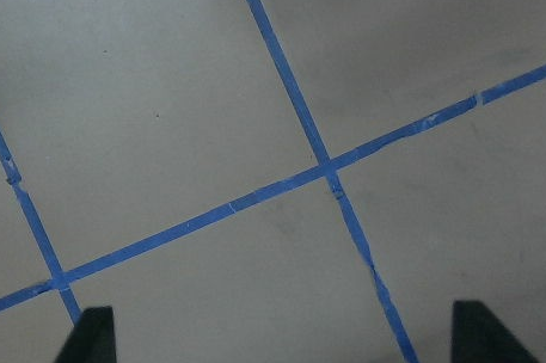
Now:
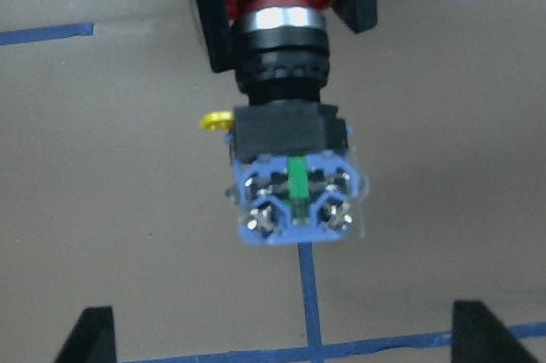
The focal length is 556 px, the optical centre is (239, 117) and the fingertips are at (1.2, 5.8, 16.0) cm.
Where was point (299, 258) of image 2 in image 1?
[288, 95]
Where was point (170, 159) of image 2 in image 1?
[153, 48]
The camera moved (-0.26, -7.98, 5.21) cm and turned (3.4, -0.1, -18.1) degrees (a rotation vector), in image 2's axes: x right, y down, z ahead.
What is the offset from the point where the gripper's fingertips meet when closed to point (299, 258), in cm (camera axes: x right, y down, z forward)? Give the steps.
Match in image 1: (288, 95)
Lens distortion: small
With the camera's turn undone = (288, 95) rotated by (-3.4, 0.1, 18.1) degrees = (288, 144)
Disparity in y = 144 - 258 = -114 px
Pixels from centre = 144 - 117 = 27 px
Depth = (focal length * move down - pixels from centre * move ahead) / disparity = (556 * (-7.98) - 27 * 5.21) / (-114) = (-4436.88 - 140.67) / (-114) = -4577.55 / (-114) = 40.2 cm
Right of the camera = (x - centre x) * depth / focal length = (299 - 239) * 40.2 / 556 = 4.3 cm
Down from the camera = (y - centre y) * depth / focal length = (258 - 117) * 40.2 / 556 = 10.2 cm
Offset = (right, down, depth) - fingertips = (4.3, 10.2, 40.2) - (1.2, 5.8, 16.0) = (3.1, 4.4, 24.2) cm
Would the fingertips close on that exact spot? no
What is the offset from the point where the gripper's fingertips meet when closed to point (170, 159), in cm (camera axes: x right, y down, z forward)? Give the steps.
Match in image 1: (153, 48)
Lens distortion: small
With the camera's turn undone = (153, 48) rotated by (-3.4, 0.1, 18.1) degrees = (175, 58)
Disparity in y = 58 - 159 = -101 px
Pixels from centre = 58 - 117 = -59 px
Depth = (focal length * move down - pixels from centre * move ahead) / disparity = (556 * (-7.98) - (-59) * 5.21) / (-101) = (-4436.88 - (-307.39)) / (-101) = -4129.49 / (-101) = 40.9 cm
Right of the camera = (x - centre x) * depth / focal length = (170 - 239) * 40.9 / 556 = -5.1 cm
Down from the camera = (y - centre y) * depth / focal length = (159 - 117) * 40.9 / 556 = 3.1 cm
Offset = (right, down, depth) - fingertips = (-5.1, 3.1, 40.9) - (1.2, 5.8, 16.0) = (-6.3, -2.7, 24.9) cm
Would the fingertips close on that exact spot? no
